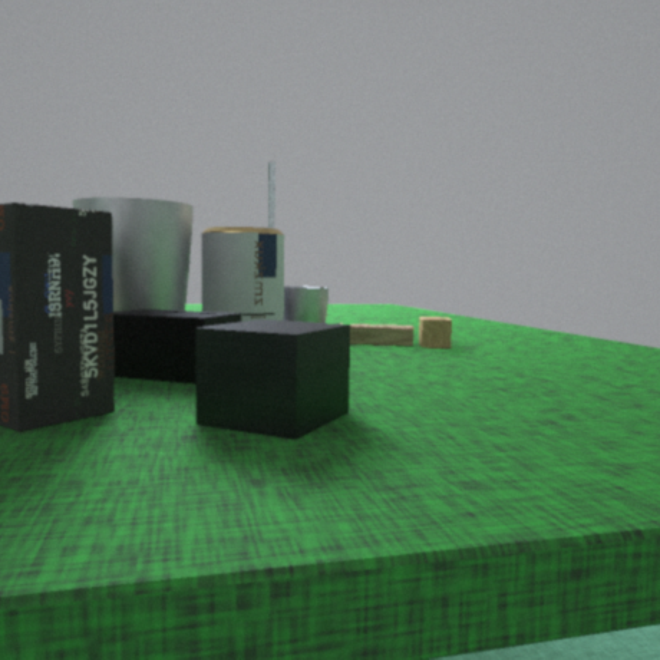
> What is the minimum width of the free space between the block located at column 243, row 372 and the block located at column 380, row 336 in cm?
27.3 cm
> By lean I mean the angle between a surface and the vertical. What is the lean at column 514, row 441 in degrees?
90 deg
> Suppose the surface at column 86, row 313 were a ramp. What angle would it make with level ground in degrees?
90 deg
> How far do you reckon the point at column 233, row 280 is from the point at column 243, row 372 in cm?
24.9 cm
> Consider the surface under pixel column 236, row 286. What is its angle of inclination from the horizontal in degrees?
90 deg
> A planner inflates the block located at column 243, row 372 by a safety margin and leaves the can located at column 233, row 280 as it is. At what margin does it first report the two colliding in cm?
18.3 cm
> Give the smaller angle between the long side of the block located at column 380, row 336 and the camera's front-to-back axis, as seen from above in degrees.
83 deg
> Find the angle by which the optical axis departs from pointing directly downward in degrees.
84 deg
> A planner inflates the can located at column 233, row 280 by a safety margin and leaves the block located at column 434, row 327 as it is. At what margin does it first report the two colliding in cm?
13.5 cm
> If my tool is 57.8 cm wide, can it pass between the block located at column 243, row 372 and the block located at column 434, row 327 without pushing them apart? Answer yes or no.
No
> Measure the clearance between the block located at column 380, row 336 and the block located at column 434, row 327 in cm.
0.6 cm
